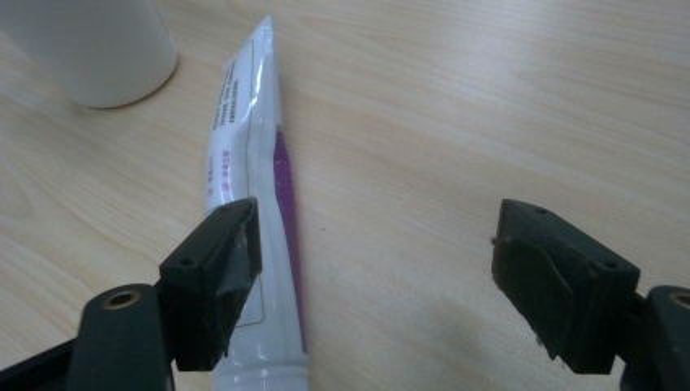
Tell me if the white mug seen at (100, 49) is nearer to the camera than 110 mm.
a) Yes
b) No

b

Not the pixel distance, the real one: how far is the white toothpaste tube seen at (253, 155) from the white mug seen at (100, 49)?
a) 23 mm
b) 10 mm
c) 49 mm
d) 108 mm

d

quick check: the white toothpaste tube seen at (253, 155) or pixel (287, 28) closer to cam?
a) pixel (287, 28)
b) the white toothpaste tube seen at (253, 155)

b

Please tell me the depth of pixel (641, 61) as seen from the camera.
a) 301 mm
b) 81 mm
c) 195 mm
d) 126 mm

c

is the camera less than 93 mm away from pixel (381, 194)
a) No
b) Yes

a

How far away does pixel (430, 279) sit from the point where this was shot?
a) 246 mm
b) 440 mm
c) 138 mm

c

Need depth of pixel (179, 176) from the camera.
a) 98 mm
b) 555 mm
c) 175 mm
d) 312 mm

c

